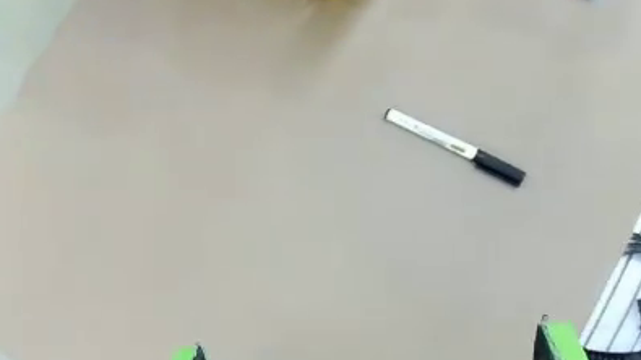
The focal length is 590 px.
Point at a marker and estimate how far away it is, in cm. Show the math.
Position in the image: (487, 162)
Edge pixels: (388, 110), (523, 181)
Apparent size = √((523 - 388)² + (181 - 110)²) = 153 px
True size ≈ 13.7 cm
Depth = focal length · true size / apparent size = 590 · 13.7 / 153 = 52.8 cm
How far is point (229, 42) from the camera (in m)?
0.546
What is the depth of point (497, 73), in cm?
53.4
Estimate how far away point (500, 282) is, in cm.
49.9
